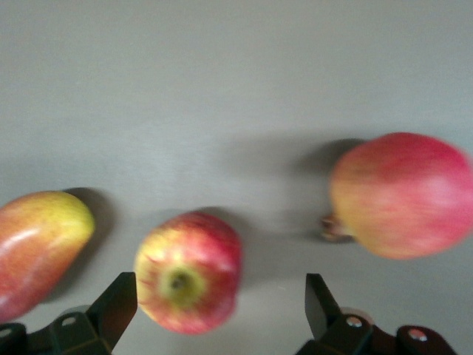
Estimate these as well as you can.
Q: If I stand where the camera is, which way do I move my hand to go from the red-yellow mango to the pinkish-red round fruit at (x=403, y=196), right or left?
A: Right
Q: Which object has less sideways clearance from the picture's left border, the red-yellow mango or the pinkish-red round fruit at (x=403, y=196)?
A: The red-yellow mango
